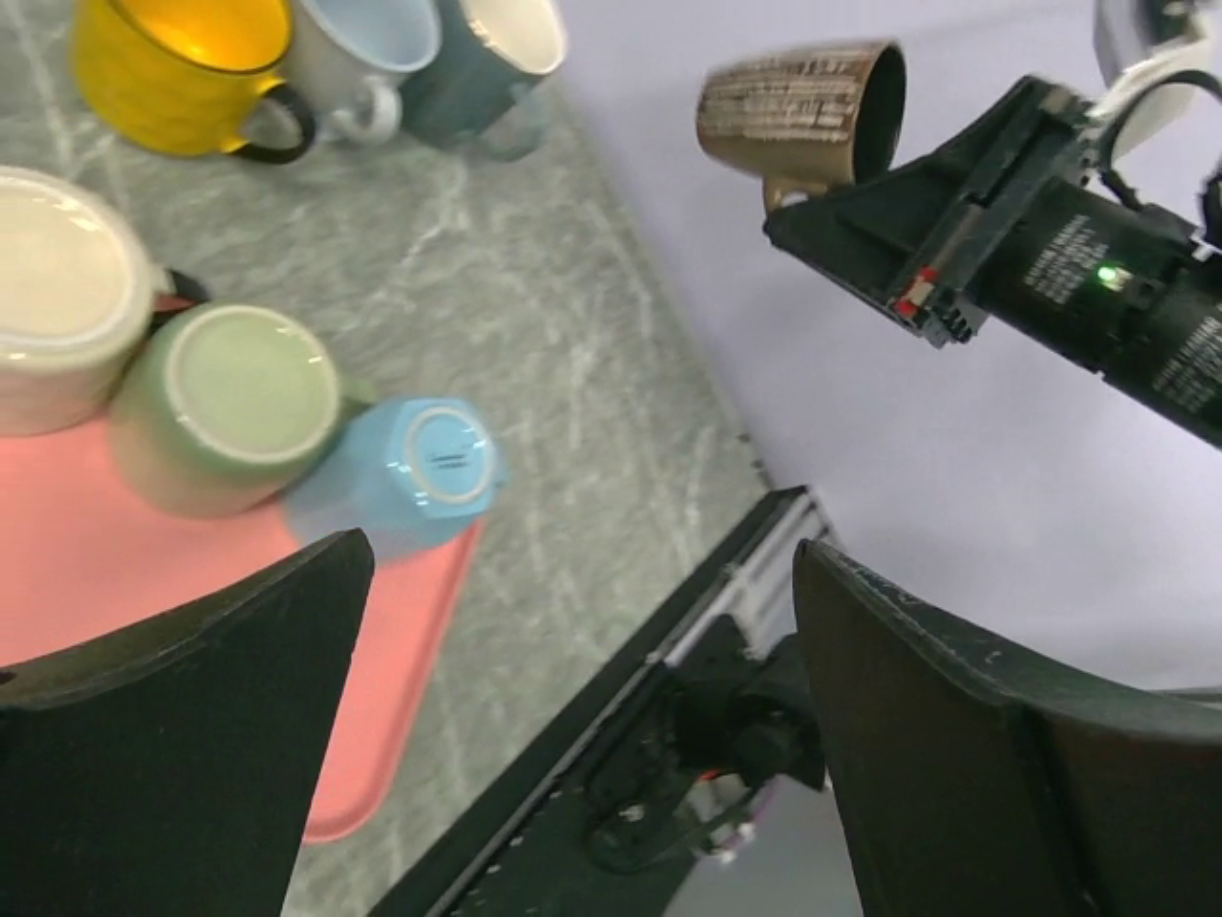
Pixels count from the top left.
true width of the green mug at pixel column 235, row 400:
112 mm
the green mug at pixel column 235, row 400 depth estimate:
312 mm
distance from the pink tray at pixel column 96, row 562 to the green mug at pixel column 235, row 400:
111 mm
